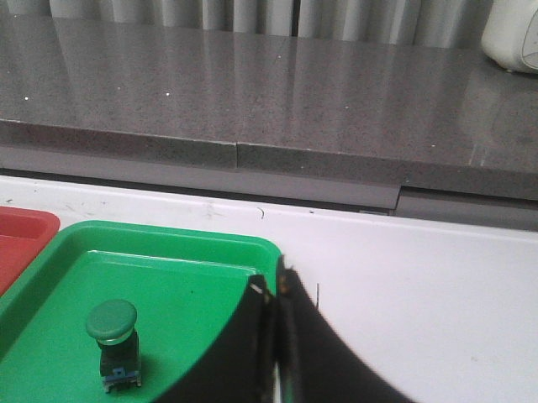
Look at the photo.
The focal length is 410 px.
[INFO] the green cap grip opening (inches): 1.4
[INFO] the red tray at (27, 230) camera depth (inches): 20.0
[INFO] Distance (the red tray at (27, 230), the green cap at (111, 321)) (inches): 10.3
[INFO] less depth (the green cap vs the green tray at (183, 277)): green cap
